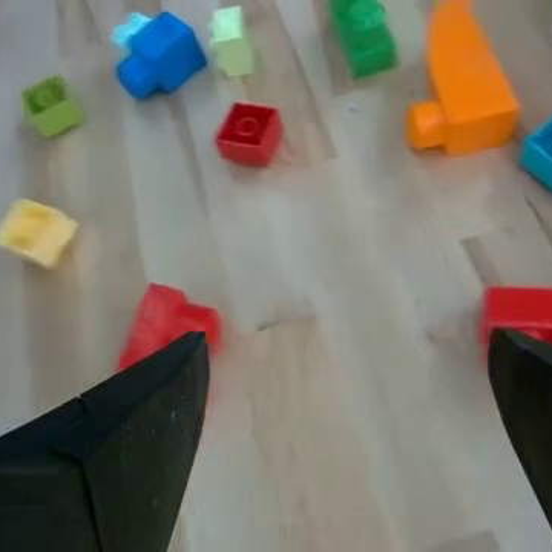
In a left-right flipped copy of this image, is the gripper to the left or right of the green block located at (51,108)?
Left.
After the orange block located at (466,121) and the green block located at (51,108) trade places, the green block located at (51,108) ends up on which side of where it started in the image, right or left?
Right.
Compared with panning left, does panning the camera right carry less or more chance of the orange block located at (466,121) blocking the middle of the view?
More.
